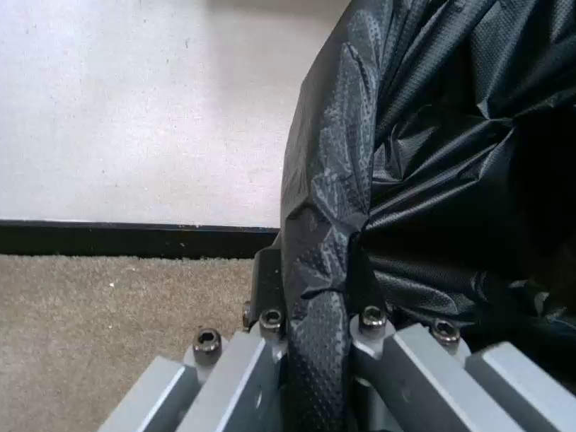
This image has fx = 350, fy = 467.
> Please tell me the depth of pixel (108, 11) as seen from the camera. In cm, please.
40.6 centimeters
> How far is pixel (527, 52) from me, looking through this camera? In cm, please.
15.4 centimeters
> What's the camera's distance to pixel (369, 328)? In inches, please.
3.9 inches
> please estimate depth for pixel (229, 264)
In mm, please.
609 millimeters
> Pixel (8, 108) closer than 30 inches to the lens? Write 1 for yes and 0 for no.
1
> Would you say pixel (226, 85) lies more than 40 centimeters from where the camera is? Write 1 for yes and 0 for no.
1
